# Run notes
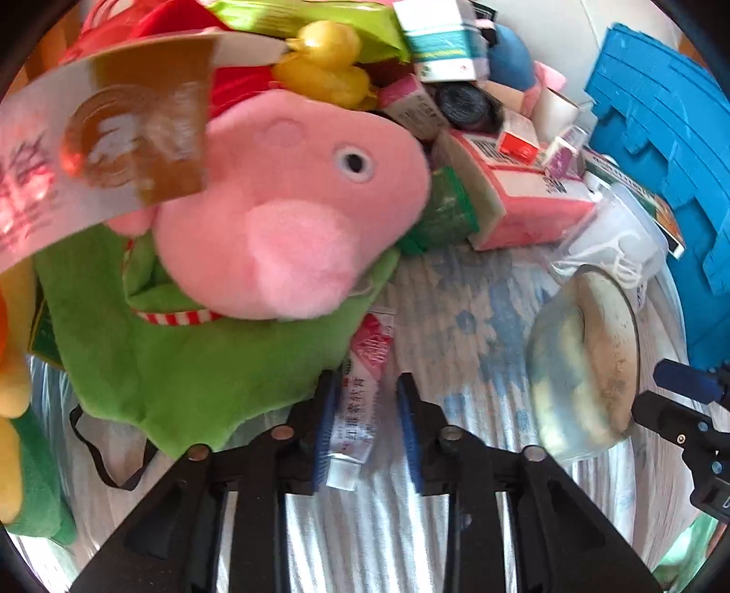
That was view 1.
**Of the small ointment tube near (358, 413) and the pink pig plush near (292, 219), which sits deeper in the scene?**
small ointment tube

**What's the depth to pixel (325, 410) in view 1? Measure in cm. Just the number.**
9.2

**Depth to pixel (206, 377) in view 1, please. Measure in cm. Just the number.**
10.4

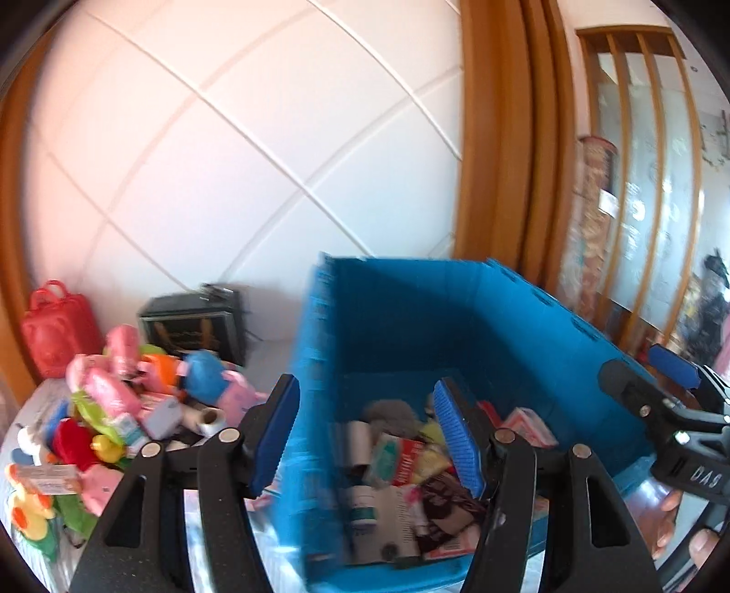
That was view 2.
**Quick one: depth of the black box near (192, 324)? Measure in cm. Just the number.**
56.6

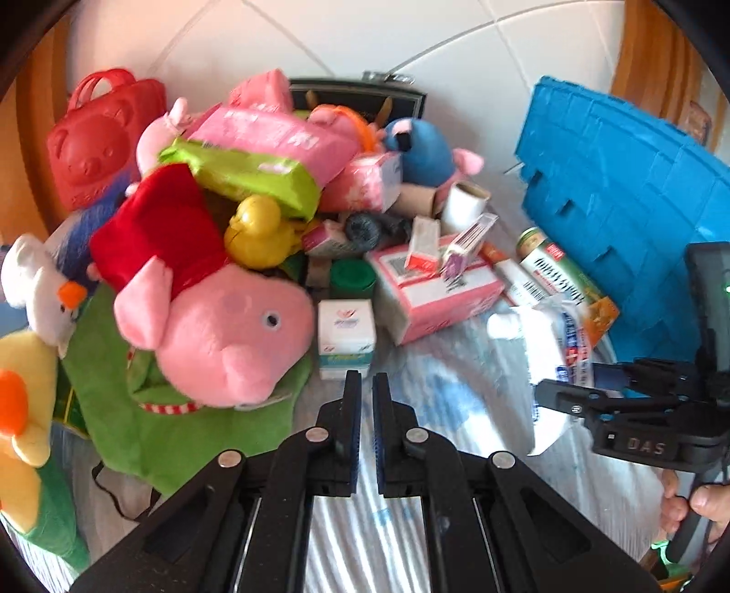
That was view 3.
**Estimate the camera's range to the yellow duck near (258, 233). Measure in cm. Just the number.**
17.3

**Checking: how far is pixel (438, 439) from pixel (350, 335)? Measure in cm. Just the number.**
10.5

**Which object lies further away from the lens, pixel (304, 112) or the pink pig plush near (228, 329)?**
pixel (304, 112)

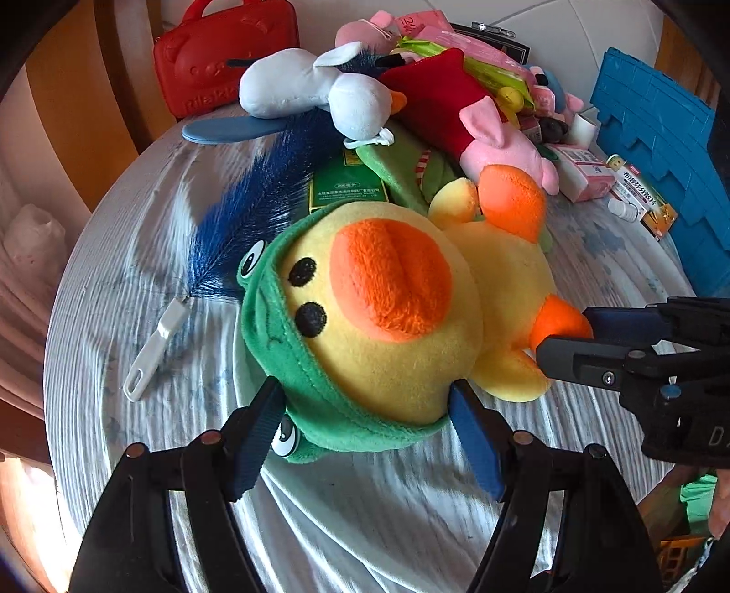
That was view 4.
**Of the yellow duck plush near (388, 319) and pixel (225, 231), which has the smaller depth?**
yellow duck plush near (388, 319)

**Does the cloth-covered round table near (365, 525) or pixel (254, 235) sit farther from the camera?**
pixel (254, 235)

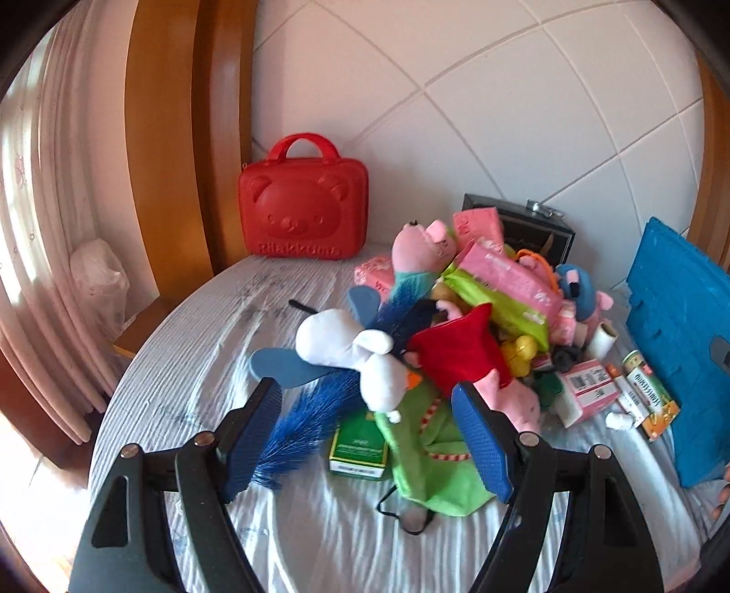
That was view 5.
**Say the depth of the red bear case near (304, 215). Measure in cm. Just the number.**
57.1

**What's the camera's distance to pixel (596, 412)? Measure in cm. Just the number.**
29.1

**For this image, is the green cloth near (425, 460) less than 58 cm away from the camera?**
yes

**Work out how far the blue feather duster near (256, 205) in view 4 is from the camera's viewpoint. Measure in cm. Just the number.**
18.2

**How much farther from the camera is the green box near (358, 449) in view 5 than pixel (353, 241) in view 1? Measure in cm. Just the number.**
17.6

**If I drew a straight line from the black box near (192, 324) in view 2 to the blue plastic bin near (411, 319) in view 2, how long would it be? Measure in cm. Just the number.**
50.8

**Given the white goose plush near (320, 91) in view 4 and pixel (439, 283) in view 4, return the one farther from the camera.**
white goose plush near (320, 91) in view 4

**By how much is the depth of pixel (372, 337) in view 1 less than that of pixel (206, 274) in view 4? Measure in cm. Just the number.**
4.8

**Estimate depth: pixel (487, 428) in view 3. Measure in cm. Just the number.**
19.5

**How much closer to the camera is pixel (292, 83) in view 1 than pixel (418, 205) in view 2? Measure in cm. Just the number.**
65.1

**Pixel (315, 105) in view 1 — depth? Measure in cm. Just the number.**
8.3

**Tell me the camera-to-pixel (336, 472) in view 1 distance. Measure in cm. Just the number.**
10.4

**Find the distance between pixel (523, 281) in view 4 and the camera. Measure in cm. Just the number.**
11.9

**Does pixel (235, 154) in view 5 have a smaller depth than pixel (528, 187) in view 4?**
no

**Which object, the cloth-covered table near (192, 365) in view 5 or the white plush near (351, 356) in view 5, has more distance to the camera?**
cloth-covered table

